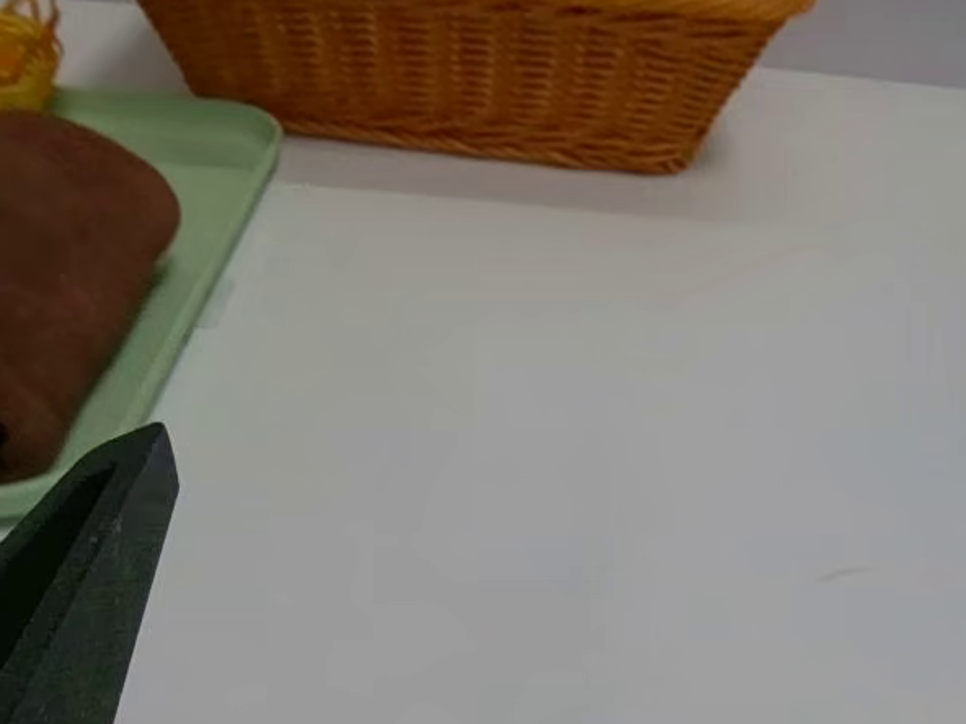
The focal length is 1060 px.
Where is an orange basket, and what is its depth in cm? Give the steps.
Position in the image: (488, 33)
Endpoints: (162, 40), (767, 40)
Apparent span = 767 − 162 = 605 px
True span ≈ 24.2 cm
Distance from the camera = focal length × true span / apparent span = 1060 × 24.2 / 605 = 42.4 cm
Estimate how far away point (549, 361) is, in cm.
34.9
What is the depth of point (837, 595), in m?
0.28
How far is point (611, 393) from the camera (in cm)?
33.8
